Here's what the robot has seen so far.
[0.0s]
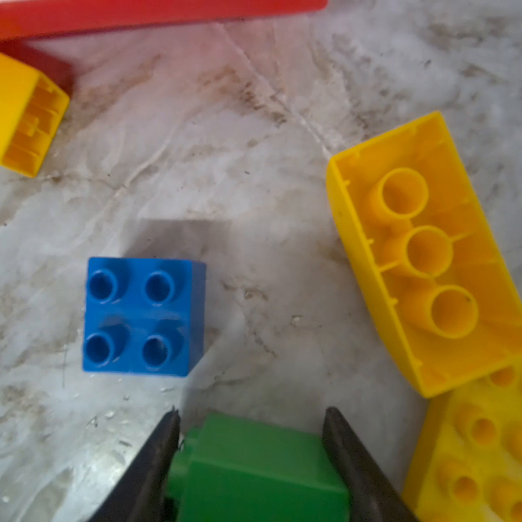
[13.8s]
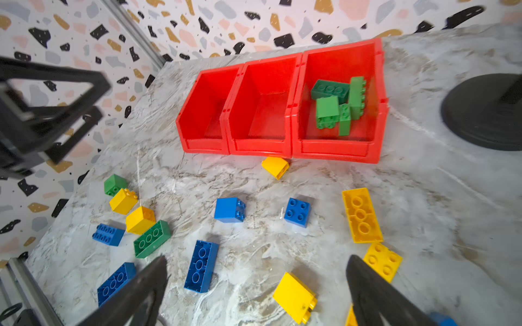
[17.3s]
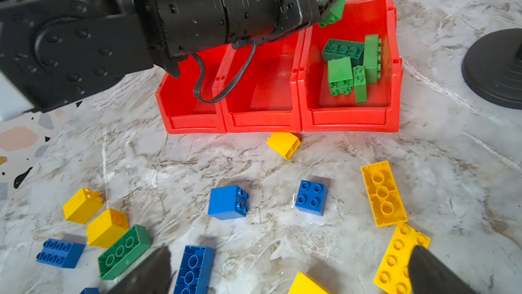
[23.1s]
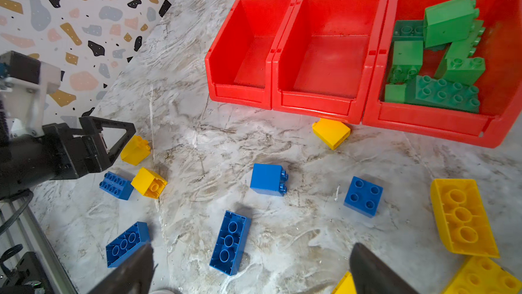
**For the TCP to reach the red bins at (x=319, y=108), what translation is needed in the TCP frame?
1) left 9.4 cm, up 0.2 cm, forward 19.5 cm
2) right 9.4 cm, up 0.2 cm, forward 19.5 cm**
2

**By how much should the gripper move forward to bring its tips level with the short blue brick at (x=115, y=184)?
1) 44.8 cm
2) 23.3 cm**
2

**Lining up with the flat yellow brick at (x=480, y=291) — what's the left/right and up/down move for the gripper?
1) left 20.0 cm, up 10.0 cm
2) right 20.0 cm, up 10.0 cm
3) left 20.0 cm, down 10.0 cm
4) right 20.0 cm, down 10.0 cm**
4

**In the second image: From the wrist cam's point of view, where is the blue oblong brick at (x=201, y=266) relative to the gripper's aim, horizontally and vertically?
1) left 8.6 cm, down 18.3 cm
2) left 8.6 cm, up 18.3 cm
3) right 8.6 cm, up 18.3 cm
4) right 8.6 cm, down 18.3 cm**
1

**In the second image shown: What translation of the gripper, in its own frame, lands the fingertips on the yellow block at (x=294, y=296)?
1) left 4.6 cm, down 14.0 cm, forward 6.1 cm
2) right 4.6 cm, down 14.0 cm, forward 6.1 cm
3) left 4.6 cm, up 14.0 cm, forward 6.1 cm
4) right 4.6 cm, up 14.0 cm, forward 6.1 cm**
2

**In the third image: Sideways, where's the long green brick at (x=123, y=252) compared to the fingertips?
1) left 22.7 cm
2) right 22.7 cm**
1

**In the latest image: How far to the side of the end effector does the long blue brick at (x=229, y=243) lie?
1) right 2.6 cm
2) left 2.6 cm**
2

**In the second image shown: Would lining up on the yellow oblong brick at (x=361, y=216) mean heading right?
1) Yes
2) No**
1

